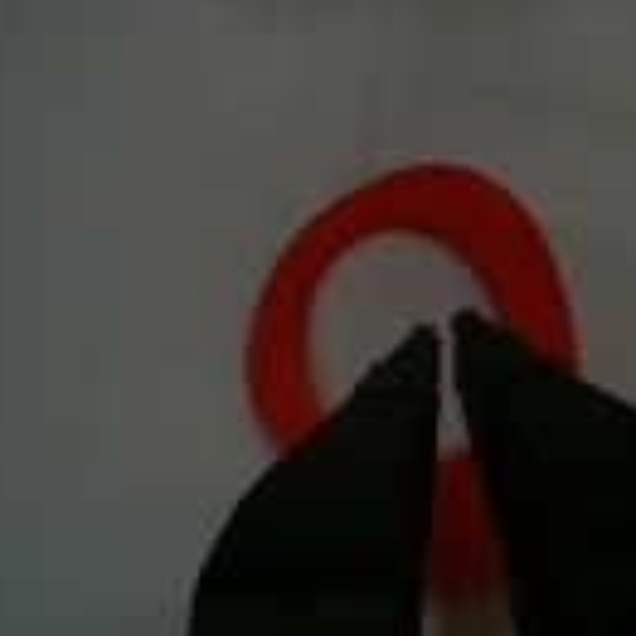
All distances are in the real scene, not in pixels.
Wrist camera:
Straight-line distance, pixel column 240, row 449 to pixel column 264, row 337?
It's about 0.024 m.
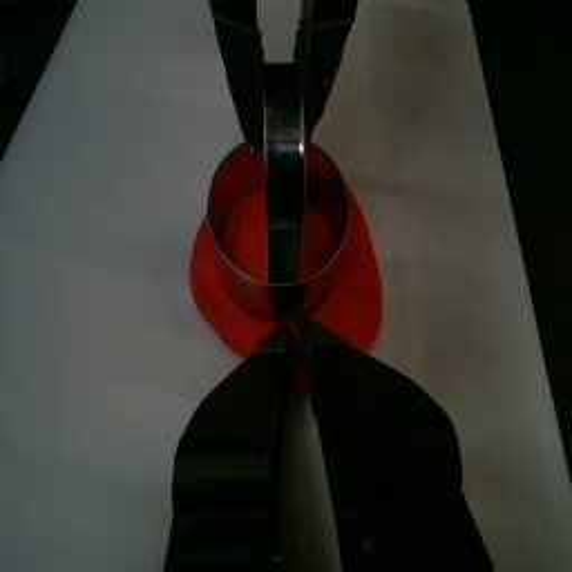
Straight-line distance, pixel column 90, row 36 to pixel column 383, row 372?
It's about 0.240 m.
